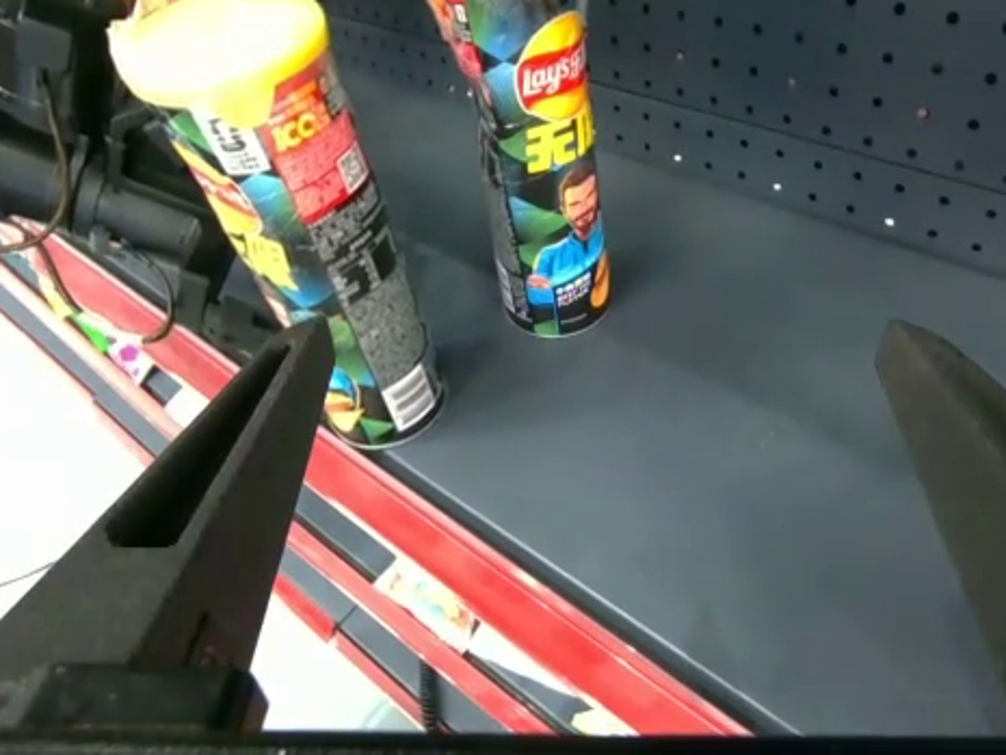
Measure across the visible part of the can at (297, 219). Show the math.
Actual size ≈ 5.7 cm
Edge pixels: (232, 241), (380, 192)
Apparent size = √((380 − 232)² + (241 − 192)²) = 156 px
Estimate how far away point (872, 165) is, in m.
0.409
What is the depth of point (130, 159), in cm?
35.7
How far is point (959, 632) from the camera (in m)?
0.278
